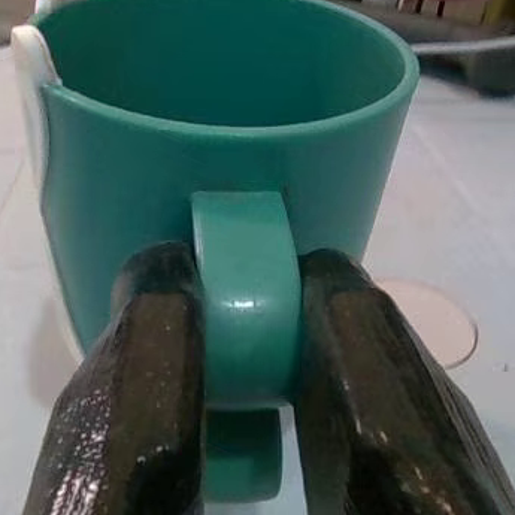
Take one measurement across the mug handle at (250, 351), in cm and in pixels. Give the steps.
Real size ≈ 4.9 cm
Edges: (243, 192), (258, 499)
Size in the image = √((258 − 243)² + (499 − 192)²) = 307 px
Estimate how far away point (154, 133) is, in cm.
9.0
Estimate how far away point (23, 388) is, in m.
0.190
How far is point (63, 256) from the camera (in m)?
0.132
